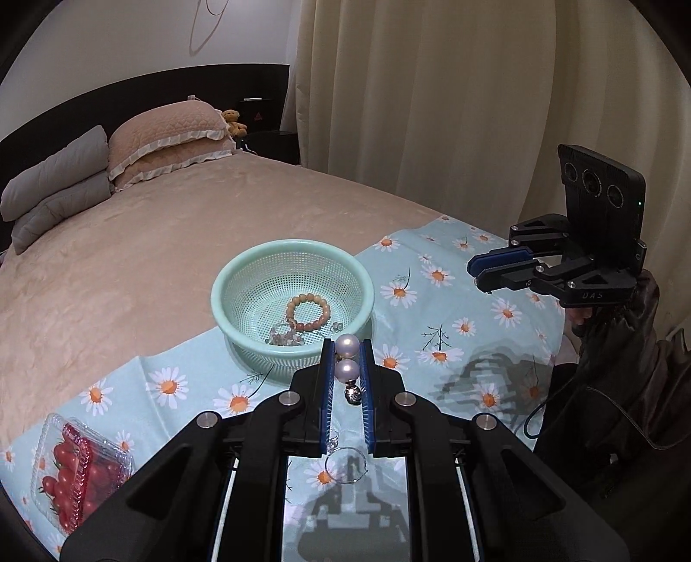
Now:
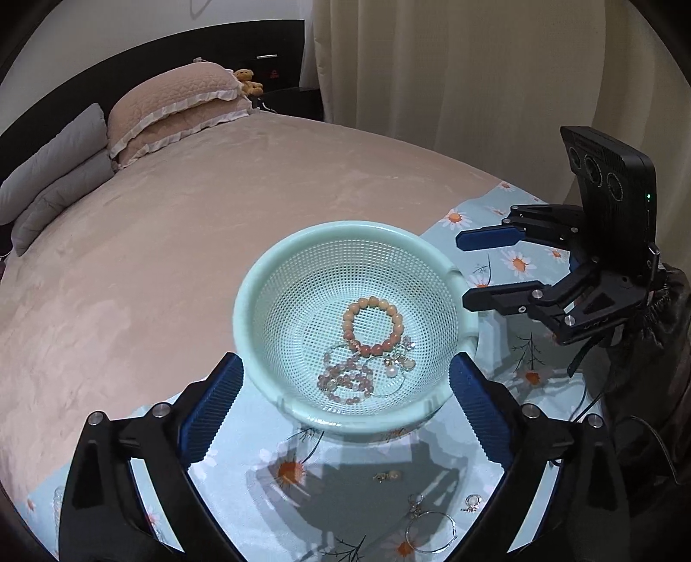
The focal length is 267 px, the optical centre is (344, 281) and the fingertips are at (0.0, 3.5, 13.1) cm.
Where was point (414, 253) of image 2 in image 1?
[343, 265]
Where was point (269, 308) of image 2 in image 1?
[236, 294]
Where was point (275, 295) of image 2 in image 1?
[241, 288]
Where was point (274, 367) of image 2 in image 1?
[235, 327]
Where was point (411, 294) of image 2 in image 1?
[338, 293]
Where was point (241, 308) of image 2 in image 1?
[217, 288]
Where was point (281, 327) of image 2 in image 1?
[243, 310]
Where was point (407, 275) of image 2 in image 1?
[336, 280]
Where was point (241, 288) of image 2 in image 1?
[217, 278]
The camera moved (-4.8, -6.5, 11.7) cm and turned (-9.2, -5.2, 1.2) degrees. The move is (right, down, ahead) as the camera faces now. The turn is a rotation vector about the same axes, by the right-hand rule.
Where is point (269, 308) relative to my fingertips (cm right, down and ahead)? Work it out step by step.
Match in image 1: (236, 294)
Lens distortion: small
Corrected for the turn = (236, 294) rotated by (9.2, 5.2, -1.2) degrees = (263, 253)
Disparity in y = 253 - 308 = -55 px
Pixels from centre = 253 - 281 = -28 px
Depth = (focal length * move down - pixels from centre * move ahead) / disparity = (267 * (-6.5) - (-28) * 11.7) / (-55) = (-1735.5 - (-327.6)) / (-55) = -1407.9 / (-55) = 25.6 cm
Right of the camera ~ -7.4 cm
Down from the camera ~ 2.6 cm
Offset = (right, down, depth) - fingertips = (-7.4, 2.6, 25.6) - (0.0, 3.5, 13.1) = (-7.4, -0.9, 12.5) cm
Would the fingertips close on that exact spot? no
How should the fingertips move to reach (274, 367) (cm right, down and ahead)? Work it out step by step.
Match in image 1: (235, 327)
Lens distortion: small
Corrected for the turn = (235, 327) rotated by (9.2, 5.2, -1.2) degrees = (264, 285)
Disparity in y = 285 - 367 = -82 px
Pixels from centre = 285 - 281 = 4 px
Depth = (focal length * move down - pixels from centre * move ahead) / disparity = (267 * (-6.5) - 4 * 11.7) / (-82) = (-1735.5 - 46.8) / (-82) = -1782.3 / (-82) = 21.7 cm
Right of the camera ~ -6.2 cm
Down from the camera ~ 7.4 cm
Offset = (right, down, depth) - fingertips = (-6.2, 7.4, 21.7) - (0.0, 3.5, 13.1) = (-6.2, 3.9, 8.6) cm
Would the fingertips close on that exact spot? no
